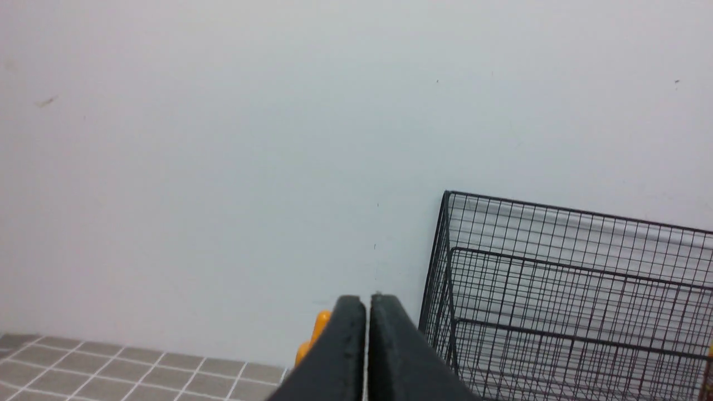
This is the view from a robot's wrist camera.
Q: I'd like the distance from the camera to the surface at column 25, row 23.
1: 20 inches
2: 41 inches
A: 1
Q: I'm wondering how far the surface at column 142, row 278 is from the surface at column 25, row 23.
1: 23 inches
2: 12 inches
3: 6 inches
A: 2
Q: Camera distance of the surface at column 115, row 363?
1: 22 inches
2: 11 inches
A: 1
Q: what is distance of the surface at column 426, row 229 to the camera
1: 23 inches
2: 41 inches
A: 1
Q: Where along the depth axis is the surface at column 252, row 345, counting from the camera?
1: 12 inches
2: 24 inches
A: 2
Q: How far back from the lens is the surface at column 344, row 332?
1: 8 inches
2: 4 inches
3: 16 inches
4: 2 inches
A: 2
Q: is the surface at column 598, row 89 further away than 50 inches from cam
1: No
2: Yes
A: 1
